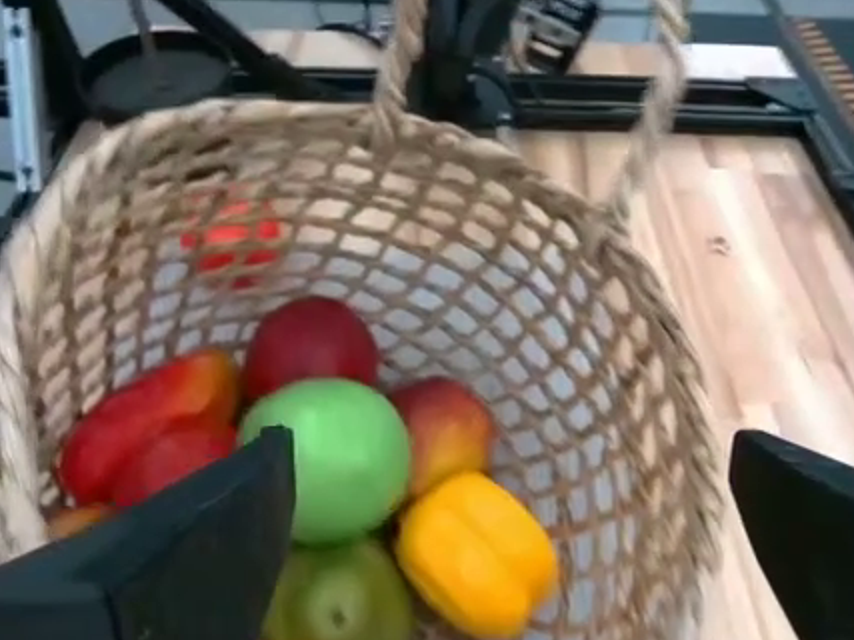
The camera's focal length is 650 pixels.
Input: If this photo were flipped left-to-right, would the yellow pepper near 473,555 appear to the right or left of the green apple?
Output: Left.
Input: If you tore the picture into two strips with a vertical tear separating the yellow pepper near 473,555 from the green apple, which strip would the yellow pepper near 473,555 be on, the right or left strip?
Output: Right.
